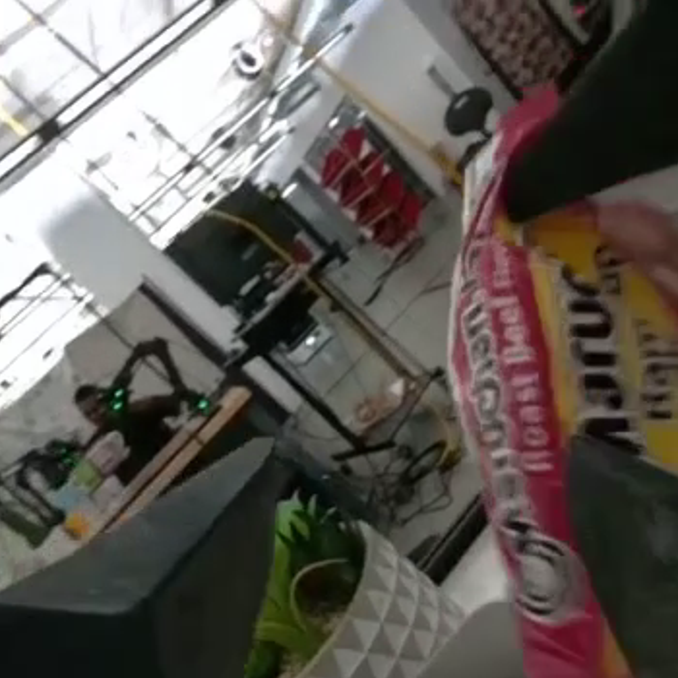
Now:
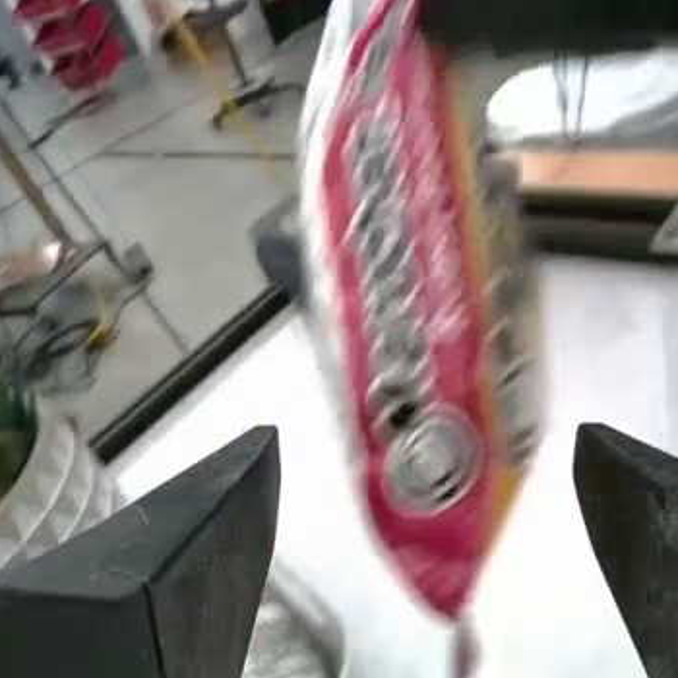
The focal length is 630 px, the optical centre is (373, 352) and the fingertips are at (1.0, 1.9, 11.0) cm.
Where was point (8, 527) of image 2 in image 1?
[352, 639]
